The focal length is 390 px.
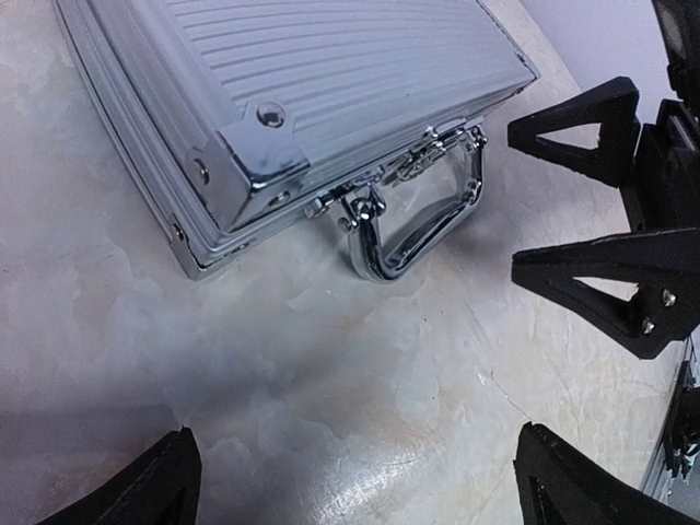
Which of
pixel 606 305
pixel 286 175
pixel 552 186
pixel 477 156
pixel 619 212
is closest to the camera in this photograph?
pixel 286 175

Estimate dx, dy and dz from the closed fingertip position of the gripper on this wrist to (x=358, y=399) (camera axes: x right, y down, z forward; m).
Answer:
(0.001, -0.001, 0.041)

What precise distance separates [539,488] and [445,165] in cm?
17.0

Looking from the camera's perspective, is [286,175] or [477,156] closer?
[286,175]

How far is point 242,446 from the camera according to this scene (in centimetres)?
10.9

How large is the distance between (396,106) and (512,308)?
0.469ft

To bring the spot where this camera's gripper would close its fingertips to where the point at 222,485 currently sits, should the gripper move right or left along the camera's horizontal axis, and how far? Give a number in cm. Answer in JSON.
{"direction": "left", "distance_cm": 4.1}

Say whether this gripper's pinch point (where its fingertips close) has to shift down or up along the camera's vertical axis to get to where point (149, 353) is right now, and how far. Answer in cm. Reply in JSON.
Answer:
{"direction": "up", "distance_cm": 2.3}

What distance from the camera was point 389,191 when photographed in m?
0.176

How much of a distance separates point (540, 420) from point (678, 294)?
0.113 m

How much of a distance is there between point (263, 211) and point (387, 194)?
0.310 feet

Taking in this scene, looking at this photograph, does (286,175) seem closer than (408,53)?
Yes

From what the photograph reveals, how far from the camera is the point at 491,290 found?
7.71 inches

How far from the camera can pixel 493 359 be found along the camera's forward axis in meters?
0.180

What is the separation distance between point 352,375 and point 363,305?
0.028m

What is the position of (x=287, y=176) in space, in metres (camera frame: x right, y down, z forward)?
(-0.013, -0.017, 0.076)

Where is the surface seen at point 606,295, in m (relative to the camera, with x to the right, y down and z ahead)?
(0.108, 0.014, 0.139)

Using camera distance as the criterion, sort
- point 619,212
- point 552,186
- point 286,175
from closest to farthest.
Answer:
1. point 286,175
2. point 552,186
3. point 619,212

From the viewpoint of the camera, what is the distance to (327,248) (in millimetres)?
149

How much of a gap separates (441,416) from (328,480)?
58 millimetres

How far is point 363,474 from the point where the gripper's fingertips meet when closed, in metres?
0.041

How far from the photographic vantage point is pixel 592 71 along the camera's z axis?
51.5 cm

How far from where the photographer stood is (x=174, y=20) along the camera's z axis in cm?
7.2

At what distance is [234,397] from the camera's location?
0.371ft

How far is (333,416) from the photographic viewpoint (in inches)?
5.05

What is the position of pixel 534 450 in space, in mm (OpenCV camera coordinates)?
(46, 47, 82)

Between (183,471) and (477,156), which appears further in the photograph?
(477,156)
